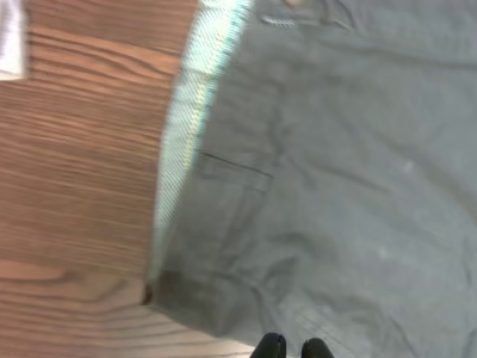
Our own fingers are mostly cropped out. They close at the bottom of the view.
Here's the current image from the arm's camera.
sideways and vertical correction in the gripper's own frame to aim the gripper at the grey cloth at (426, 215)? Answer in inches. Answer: Go 3.8 in to the right and 2.2 in down.
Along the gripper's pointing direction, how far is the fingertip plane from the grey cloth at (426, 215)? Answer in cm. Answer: Approximately 19.1 cm.
